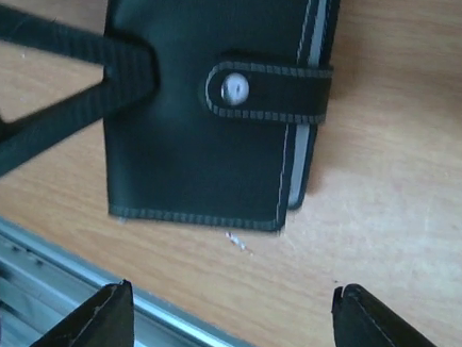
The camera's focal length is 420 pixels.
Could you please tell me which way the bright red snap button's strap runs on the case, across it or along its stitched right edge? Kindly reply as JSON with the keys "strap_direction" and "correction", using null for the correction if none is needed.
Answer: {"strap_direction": "across it", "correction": "The snap button is silver, not bright red."}
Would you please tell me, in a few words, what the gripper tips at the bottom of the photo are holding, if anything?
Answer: Nothing; they are apart and empty.
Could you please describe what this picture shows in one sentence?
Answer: A dark, stitched wallet-like case with a snap-fastened strap lies on a wooden surface, with a black strap-like piece at the left, black gripper tips at the bottom edge and a grey strip in the lower left corner.
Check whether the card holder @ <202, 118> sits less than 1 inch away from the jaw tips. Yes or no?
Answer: no
